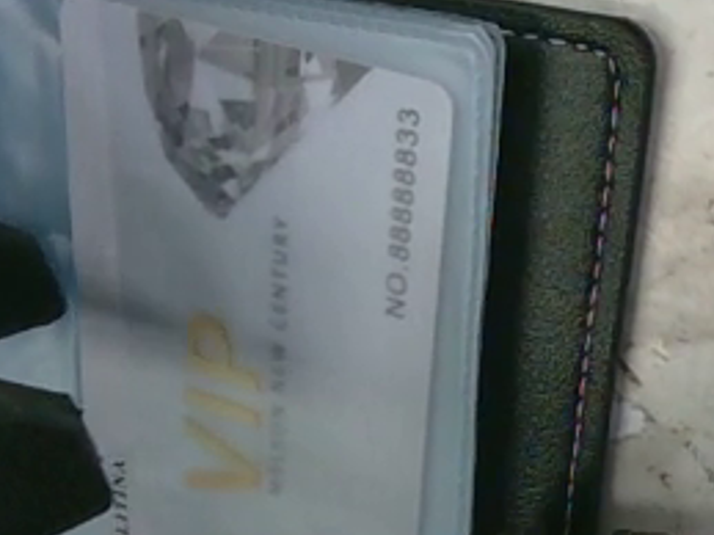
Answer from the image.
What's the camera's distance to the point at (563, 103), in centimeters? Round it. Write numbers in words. Thirteen centimetres.
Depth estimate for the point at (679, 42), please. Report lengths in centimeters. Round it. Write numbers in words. Thirteen centimetres.
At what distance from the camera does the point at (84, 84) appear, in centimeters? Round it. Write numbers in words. Sixteen centimetres.
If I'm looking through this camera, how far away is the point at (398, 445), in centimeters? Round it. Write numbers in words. Fifteen centimetres.
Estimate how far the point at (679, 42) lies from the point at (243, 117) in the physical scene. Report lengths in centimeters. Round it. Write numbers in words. Five centimetres.
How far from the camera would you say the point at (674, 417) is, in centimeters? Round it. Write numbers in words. Fourteen centimetres.
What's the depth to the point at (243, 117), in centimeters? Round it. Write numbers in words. Fifteen centimetres.
